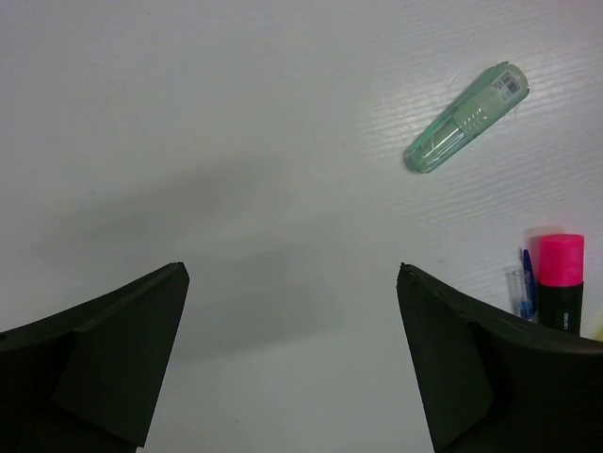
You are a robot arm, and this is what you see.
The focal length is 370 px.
What's the grasp width for the green marker? Tell me briefly.
Answer:
2.5 cm or so.
Tell me the distance from the camera to the blue pen located at column 529, row 268. Tell me briefly.
Answer:
25.5 cm from the camera.
Please estimate the real-world length of the green marker, taking its longest visible dimension. Tell me briefly.
Answer:
Estimated 8.7 cm.
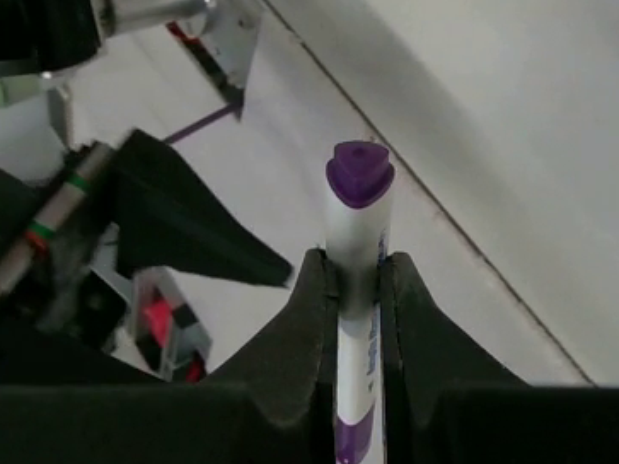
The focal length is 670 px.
What's the grasp width for the purple cap located at column 360, row 173? Tell me briefly.
Answer:
1.3 cm or so.
Tell me the distance from the camera to the purple cap located at column 360, row 173. Tell me briefly.
Answer:
12.1 cm from the camera.
